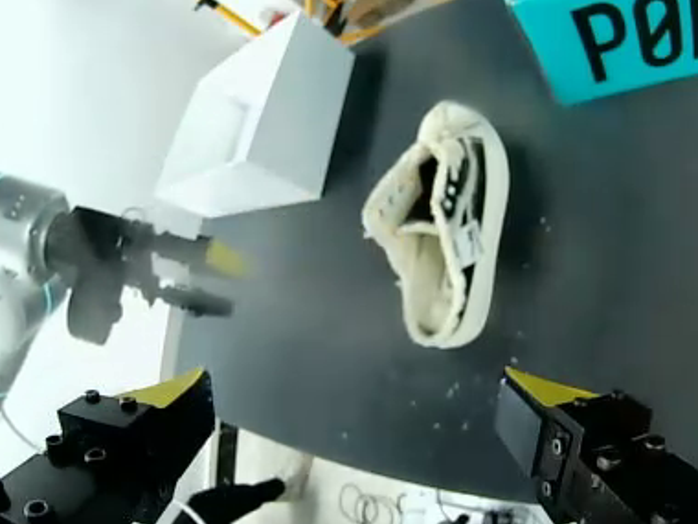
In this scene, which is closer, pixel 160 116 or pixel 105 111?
pixel 105 111

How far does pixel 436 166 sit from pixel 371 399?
0.26 metres

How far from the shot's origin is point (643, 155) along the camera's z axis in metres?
0.28

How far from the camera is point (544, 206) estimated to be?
1.129ft

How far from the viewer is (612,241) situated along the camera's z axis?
290 mm

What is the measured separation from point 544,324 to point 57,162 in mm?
1760

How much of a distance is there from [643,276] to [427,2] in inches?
74.34

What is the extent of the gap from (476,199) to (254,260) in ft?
1.39

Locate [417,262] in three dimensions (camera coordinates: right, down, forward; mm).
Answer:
(67, 0, 376)

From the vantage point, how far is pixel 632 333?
0.849 ft

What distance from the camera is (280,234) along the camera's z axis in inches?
24.72

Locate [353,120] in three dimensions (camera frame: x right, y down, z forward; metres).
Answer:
(0.006, -0.222, 0.583)

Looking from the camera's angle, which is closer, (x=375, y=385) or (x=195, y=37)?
(x=375, y=385)

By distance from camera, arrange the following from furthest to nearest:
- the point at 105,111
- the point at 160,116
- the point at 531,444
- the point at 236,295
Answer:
the point at 160,116 > the point at 105,111 > the point at 236,295 > the point at 531,444

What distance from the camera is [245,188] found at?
59.7 centimetres

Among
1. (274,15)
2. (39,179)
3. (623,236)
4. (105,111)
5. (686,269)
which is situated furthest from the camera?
(274,15)

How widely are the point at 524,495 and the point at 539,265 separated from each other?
21.7 cm

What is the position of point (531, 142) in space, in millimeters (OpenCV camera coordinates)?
(195, -126, 369)

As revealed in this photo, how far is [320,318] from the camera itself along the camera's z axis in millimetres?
512

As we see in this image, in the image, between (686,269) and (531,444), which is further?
(686,269)

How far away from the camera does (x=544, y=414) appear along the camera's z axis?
3.06 inches

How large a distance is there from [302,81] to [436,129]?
0.28 metres

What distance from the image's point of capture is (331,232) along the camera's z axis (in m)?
0.54
